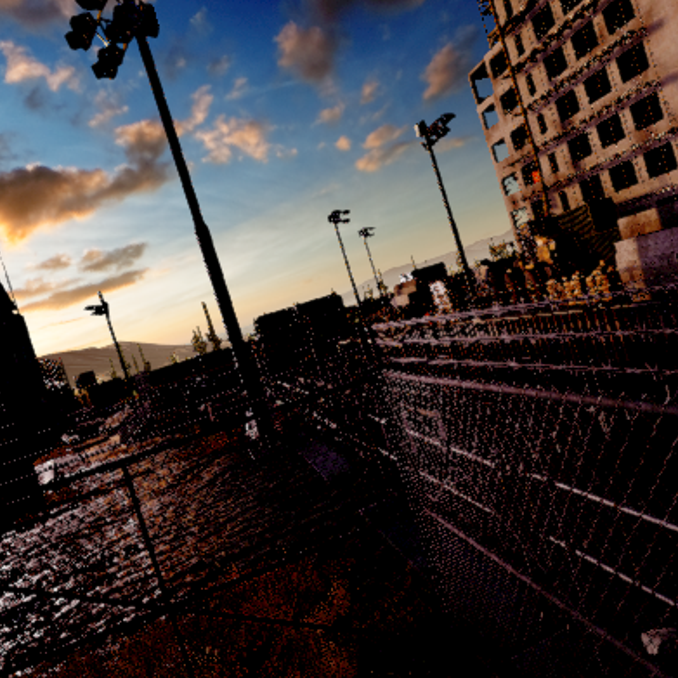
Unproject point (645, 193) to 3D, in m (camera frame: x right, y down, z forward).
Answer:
(25.53, -12.18, 44.46)

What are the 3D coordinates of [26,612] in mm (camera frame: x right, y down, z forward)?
(-4508, 3954, 8429)

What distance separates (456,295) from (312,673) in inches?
1205

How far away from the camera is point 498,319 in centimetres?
2775

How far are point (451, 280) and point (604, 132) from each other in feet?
105

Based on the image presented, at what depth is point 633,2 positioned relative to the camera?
40292 millimetres

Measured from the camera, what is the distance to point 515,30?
53042 mm

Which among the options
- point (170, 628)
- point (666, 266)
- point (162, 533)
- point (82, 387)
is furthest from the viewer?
point (82, 387)

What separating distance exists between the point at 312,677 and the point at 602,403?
152 inches

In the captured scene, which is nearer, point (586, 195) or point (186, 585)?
point (186, 585)

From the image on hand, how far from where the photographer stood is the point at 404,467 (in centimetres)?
439

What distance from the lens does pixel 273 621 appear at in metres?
4.25

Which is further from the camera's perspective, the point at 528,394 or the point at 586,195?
the point at 586,195

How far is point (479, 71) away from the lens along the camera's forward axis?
62.3 m

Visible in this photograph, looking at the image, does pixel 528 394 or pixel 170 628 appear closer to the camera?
pixel 528 394

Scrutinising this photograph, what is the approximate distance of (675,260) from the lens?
17216 mm

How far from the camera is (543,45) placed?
49.0 meters

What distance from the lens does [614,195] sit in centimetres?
4791

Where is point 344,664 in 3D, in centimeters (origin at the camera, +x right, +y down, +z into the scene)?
(6, 266, 466)

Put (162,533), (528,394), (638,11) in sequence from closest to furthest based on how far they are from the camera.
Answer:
(528,394)
(162,533)
(638,11)

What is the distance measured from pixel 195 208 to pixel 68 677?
401 inches

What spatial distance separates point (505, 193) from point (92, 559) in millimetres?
61911

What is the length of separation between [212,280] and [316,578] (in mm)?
8805
